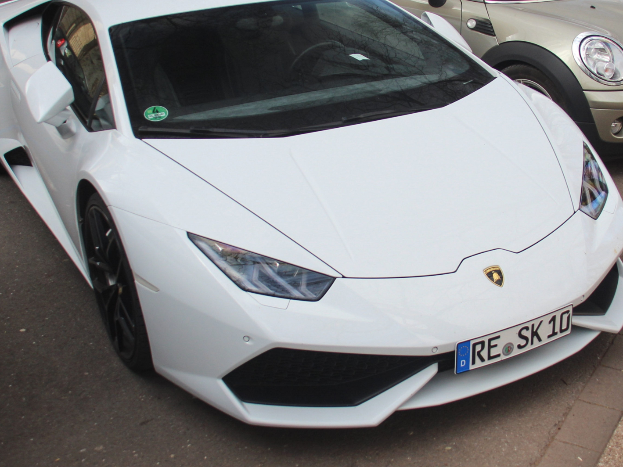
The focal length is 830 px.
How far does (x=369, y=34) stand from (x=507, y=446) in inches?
80.3

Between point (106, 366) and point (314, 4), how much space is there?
188 centimetres

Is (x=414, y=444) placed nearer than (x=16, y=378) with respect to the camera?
Yes

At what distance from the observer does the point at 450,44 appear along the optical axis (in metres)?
4.01

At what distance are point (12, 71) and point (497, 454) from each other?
3227 millimetres

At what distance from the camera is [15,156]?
4.57 metres

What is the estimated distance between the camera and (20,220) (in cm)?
488

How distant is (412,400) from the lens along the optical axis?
2671 millimetres

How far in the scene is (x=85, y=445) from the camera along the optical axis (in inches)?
119

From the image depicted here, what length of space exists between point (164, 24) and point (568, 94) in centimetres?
249

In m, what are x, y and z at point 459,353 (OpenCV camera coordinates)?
(0.47, 0.38, 2.65)

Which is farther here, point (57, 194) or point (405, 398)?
point (57, 194)

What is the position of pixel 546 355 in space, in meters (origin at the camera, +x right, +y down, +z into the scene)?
(0.82, 0.43, 2.86)

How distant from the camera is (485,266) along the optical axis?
107 inches

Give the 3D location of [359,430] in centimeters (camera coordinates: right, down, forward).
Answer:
(17, 69, 296)

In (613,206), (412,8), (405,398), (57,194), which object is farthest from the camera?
(412,8)

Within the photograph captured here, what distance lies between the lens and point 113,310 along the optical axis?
3.34 metres

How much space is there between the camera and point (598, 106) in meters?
4.78

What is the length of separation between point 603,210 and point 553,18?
91.6 inches

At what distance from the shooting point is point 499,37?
5.23 metres

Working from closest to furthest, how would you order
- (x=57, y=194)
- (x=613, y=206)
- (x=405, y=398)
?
1. (x=405, y=398)
2. (x=613, y=206)
3. (x=57, y=194)

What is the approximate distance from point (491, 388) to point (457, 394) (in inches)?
4.9

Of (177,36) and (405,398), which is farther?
(177,36)
